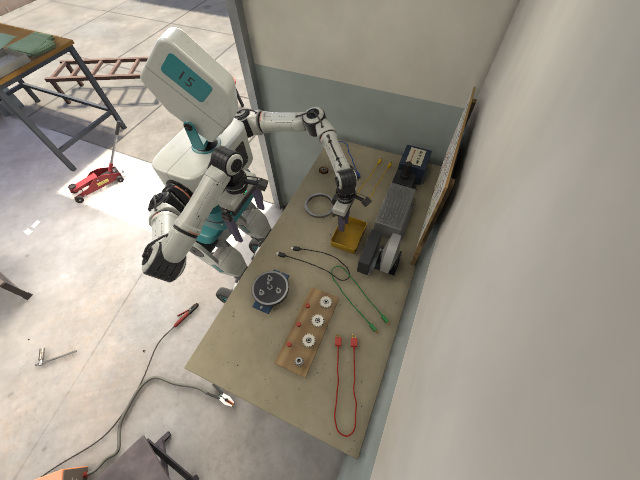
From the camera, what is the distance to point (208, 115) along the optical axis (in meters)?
0.894

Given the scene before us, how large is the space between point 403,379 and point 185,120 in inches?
36.60

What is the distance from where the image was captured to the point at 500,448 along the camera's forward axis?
192 millimetres

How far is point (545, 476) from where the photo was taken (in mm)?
146

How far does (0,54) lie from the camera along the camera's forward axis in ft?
7.231

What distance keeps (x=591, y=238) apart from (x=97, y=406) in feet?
7.353

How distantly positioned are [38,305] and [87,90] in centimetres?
266.8

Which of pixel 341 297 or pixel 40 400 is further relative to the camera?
pixel 40 400

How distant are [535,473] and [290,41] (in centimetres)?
156.0

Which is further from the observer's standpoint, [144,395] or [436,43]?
[144,395]

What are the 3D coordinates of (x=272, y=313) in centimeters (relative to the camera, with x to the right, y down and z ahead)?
(-17.4, 27.0, 110.4)

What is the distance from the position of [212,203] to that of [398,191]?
0.826m

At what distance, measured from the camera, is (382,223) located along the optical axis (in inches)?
47.50

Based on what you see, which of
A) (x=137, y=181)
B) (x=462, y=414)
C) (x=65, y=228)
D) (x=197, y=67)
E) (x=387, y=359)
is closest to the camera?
(x=462, y=414)

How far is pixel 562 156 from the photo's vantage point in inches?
9.91

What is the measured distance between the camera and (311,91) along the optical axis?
1484 mm

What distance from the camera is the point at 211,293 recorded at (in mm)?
2017

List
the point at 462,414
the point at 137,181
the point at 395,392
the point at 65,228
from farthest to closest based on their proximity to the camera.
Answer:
the point at 137,181
the point at 65,228
the point at 395,392
the point at 462,414

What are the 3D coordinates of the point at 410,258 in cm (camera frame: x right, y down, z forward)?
(36.5, 7.5, 121.3)

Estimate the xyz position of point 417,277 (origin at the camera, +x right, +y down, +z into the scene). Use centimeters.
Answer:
(34.2, 13.2, 105.4)

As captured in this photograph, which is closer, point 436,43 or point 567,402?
point 567,402

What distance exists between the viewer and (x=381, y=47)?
1.196m

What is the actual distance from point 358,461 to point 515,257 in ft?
2.891
